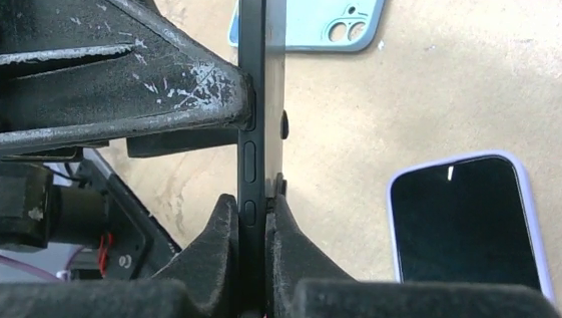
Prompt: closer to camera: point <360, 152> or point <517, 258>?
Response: Point <517, 258>

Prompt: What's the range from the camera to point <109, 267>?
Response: Approximately 45.9 centimetres

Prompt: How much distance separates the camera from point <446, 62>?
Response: Approximately 27.4 centimetres

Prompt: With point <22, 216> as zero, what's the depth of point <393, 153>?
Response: Approximately -9.4 centimetres

